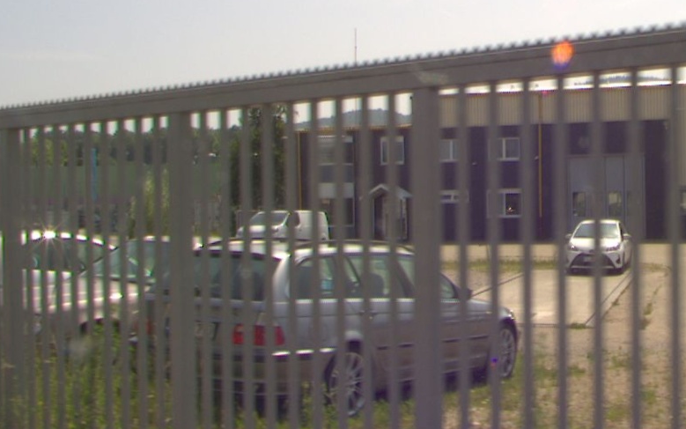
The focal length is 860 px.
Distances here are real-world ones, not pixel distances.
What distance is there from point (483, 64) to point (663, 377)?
277 inches

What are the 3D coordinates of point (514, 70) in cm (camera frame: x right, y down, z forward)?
(63, -50, 309)

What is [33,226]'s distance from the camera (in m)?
5.33

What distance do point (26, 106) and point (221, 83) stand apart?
1.63 m

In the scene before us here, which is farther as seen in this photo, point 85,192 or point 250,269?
point 85,192

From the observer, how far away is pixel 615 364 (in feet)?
33.4

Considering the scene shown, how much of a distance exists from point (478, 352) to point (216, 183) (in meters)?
5.27

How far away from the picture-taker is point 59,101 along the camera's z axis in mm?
5063

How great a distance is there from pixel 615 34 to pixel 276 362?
428cm

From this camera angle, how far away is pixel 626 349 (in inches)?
451

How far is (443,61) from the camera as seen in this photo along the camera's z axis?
3.31 meters

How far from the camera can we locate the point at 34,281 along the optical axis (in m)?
5.36

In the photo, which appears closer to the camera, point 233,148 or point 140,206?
point 233,148

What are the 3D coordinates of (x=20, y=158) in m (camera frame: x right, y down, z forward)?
(-1.80, -0.31, 5.42)

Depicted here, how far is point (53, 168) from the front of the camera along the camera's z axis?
5141 millimetres

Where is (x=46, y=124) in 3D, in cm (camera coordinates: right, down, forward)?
(-159, -48, 519)

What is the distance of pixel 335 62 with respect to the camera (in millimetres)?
3545

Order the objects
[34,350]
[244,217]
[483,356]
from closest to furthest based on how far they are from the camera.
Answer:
[244,217], [34,350], [483,356]

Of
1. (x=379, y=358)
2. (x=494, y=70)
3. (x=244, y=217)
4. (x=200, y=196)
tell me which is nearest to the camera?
(x=494, y=70)

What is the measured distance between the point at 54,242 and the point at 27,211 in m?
0.24

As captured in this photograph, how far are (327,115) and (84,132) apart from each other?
1.65 m

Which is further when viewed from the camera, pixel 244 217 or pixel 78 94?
pixel 78 94

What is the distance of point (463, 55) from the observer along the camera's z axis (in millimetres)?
3266
